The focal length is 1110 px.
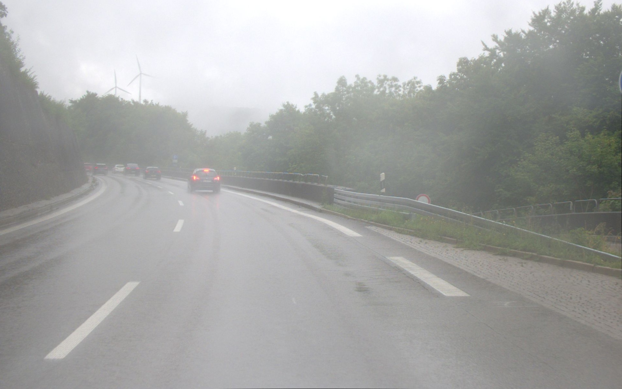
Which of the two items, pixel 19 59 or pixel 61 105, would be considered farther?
pixel 61 105

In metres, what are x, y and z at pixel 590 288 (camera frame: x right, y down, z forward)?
(4.06, 1.40, 16.05)

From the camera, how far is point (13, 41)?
45.9m

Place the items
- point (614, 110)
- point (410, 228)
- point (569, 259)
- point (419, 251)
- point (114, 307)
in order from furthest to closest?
point (410, 228), point (419, 251), point (569, 259), point (614, 110), point (114, 307)

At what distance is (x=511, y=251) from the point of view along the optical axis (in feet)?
64.1

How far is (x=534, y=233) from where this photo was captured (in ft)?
64.1

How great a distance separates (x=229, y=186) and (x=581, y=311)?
167 ft

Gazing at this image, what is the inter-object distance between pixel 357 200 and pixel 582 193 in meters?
23.1

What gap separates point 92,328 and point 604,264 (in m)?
8.73

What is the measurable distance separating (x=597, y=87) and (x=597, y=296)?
2.98 meters

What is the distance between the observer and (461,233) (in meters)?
23.1

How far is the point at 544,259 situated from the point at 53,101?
4083 cm

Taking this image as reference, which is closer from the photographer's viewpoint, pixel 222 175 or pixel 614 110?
pixel 614 110

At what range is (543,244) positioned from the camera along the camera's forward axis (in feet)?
63.2

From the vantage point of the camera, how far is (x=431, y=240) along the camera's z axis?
76.2ft

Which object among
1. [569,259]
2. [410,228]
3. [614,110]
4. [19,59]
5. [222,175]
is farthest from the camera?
[222,175]

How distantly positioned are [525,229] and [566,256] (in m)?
2.26

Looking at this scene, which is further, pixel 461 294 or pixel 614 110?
pixel 614 110

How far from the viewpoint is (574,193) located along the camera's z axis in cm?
1613

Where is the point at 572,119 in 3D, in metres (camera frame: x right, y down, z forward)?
(3.83, -1.02, 16.09)

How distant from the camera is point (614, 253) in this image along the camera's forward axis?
17245 millimetres

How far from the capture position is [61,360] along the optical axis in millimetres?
8902

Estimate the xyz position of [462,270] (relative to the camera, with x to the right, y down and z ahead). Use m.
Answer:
(2.32, 1.20, 16.72)
